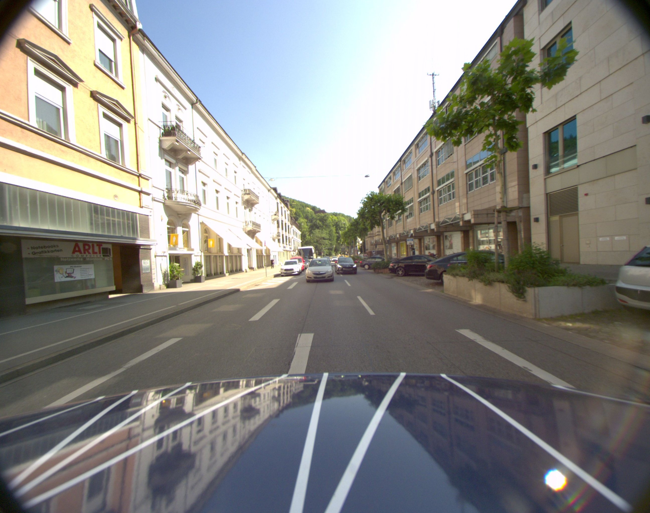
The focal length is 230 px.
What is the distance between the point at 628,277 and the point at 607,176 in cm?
1075

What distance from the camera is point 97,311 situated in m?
8.34

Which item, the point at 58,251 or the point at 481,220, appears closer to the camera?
the point at 58,251

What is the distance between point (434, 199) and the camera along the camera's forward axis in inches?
1057

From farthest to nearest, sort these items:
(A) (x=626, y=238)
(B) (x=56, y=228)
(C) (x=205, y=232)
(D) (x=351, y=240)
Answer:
(D) (x=351, y=240) → (C) (x=205, y=232) → (A) (x=626, y=238) → (B) (x=56, y=228)

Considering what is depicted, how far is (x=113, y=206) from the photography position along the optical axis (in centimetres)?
1072

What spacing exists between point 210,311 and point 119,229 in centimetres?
738

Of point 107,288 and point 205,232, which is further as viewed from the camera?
point 205,232

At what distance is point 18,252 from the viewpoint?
24.4 feet

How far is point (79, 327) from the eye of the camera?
6.43m

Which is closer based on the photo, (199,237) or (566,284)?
(566,284)

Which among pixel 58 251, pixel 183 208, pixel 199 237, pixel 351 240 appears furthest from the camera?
pixel 351 240

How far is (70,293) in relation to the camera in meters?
8.97

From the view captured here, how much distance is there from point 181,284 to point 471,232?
23.8 metres

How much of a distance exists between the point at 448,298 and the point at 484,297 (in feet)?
6.49

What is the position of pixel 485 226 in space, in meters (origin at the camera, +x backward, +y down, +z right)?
(-16.73, -2.42, 11.64)

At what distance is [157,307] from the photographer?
8.77 metres

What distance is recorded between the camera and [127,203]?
11.8m

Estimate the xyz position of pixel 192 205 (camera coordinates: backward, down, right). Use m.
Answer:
(-15.39, -3.62, -9.04)

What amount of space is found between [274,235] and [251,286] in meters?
31.1

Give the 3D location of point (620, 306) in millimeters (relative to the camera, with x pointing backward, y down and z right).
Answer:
(-4315, 900, 5566)

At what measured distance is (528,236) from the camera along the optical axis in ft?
50.3

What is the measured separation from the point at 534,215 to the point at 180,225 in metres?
23.4
